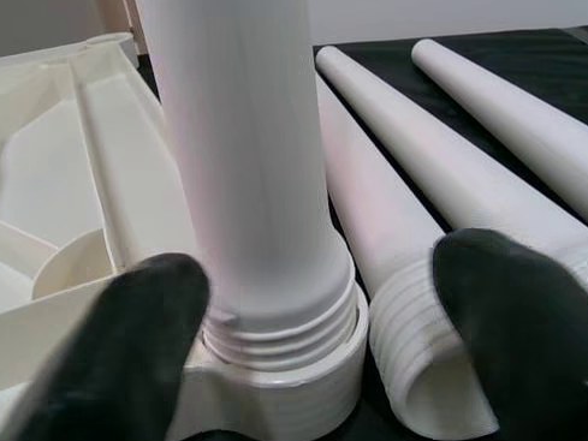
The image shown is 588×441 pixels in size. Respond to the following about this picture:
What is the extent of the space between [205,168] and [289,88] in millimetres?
24

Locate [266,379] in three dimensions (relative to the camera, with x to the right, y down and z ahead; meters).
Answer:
(-0.007, 0.039, 0.118)

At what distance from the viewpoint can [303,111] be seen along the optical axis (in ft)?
0.324

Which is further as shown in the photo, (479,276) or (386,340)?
(386,340)

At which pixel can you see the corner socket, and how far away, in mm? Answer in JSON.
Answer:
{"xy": [280, 380], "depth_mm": 117}

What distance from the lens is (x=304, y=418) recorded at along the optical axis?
0.409 feet

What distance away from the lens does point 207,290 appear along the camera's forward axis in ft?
0.309

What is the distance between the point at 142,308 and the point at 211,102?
0.040 meters

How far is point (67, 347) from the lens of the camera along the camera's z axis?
0.064 metres

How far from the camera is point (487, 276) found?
8.3 cm

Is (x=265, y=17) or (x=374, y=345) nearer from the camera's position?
(x=265, y=17)

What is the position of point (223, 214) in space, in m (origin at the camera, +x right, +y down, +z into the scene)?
(-0.015, -0.001, 0.104)

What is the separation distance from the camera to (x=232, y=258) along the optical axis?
0.358 feet

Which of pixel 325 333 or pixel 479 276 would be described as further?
pixel 325 333

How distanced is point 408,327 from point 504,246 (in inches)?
1.40

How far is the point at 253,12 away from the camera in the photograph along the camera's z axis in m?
0.088

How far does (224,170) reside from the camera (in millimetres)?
98
